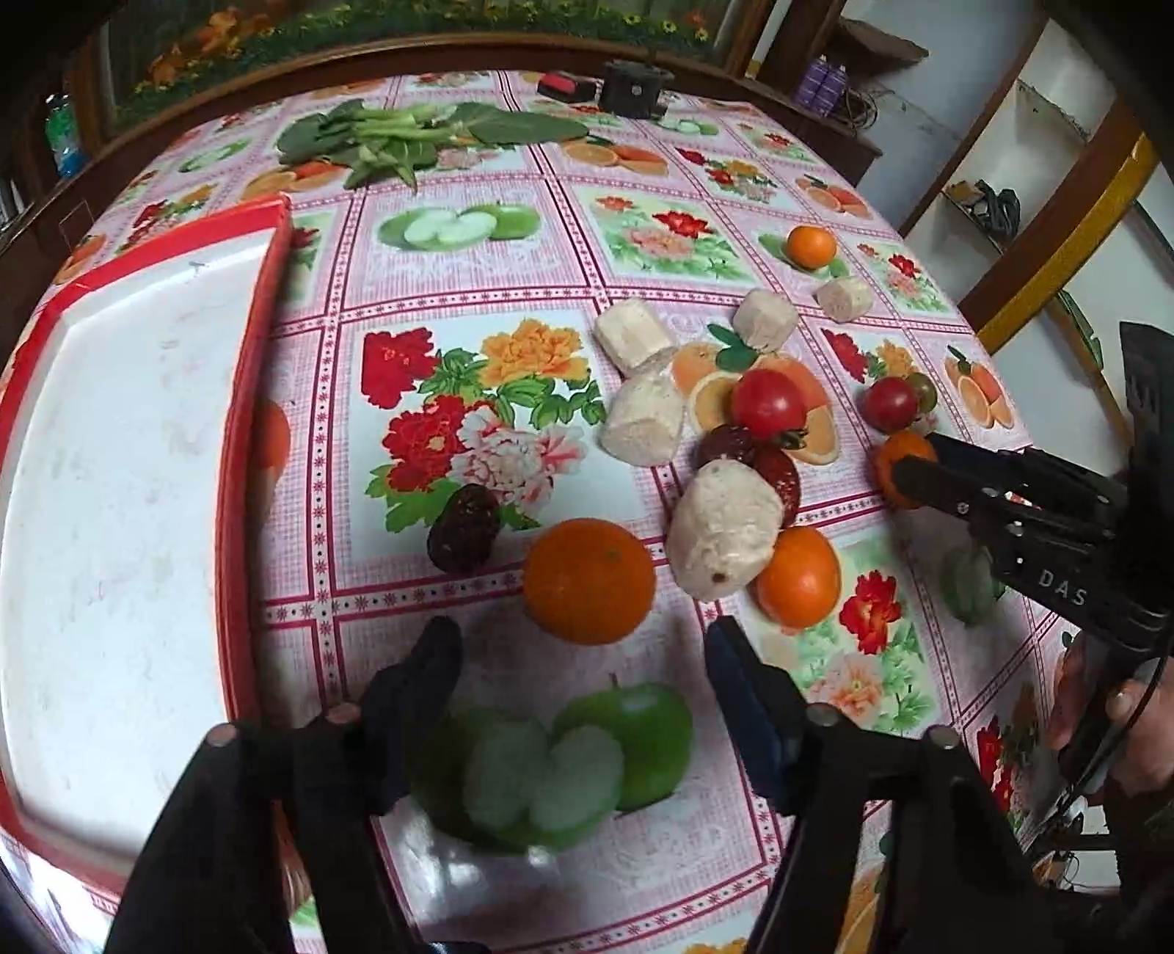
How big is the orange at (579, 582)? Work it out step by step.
Physical size ≈ 3.5 cm
Endpoints: (522, 582), (656, 582)
Apparent size = 656 - 522 = 134 px
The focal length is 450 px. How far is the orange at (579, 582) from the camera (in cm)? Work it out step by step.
Depth = focal length × physical size / apparent size = 450 × 3.5 / 134 = 11.8 cm
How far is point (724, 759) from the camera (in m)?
0.124
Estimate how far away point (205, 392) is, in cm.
13.4
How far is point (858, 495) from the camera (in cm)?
18.1
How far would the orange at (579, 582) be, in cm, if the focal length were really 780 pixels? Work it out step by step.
Depth = focal length × physical size / apparent size = 780 × 3.5 / 134 = 20.4 cm
